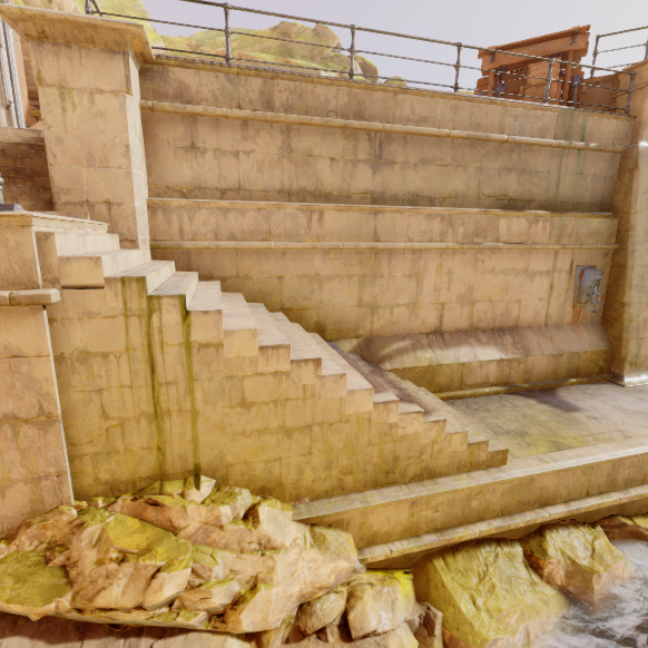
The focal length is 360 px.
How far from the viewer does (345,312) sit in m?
6.90

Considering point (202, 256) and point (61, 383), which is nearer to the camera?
point (61, 383)

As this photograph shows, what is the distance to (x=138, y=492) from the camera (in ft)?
12.4

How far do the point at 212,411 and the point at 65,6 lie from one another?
20.1m

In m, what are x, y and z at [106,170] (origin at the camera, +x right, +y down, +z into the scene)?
(-3.09, -2.17, 4.86)

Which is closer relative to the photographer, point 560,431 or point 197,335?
point 197,335

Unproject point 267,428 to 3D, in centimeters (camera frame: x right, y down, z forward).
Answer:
(-65, 118, 408)

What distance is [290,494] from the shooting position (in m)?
4.37

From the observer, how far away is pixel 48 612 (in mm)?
3276

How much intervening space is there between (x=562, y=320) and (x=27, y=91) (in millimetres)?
17198

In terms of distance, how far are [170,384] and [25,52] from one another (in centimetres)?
1611

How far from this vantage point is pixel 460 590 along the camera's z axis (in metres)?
4.62

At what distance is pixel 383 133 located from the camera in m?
6.51

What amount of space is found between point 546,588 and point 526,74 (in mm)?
11013

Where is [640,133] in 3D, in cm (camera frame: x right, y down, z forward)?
(696, -422, 798)

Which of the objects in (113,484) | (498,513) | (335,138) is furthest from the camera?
(335,138)

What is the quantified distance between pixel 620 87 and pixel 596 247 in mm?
3799

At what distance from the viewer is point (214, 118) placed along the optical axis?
5.66 m

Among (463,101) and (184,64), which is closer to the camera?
(184,64)

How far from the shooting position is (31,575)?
11.0 ft

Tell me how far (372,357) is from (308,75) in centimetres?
516

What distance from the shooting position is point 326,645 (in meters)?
3.91

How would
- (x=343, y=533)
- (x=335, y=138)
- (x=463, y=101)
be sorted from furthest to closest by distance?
(x=463, y=101) → (x=335, y=138) → (x=343, y=533)
